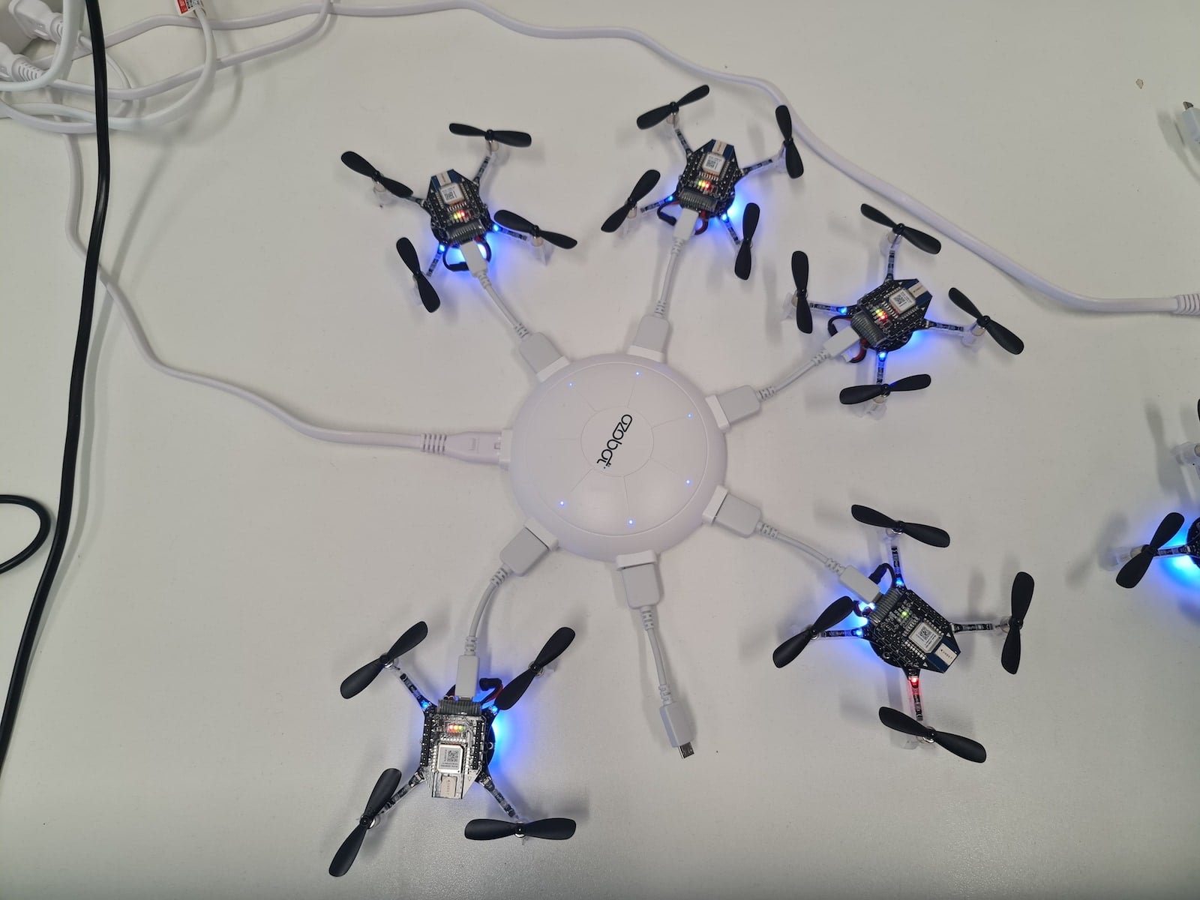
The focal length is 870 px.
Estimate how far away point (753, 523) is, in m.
0.405
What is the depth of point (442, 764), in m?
0.365
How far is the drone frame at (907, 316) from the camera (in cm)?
44.8
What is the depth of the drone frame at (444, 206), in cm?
46.8
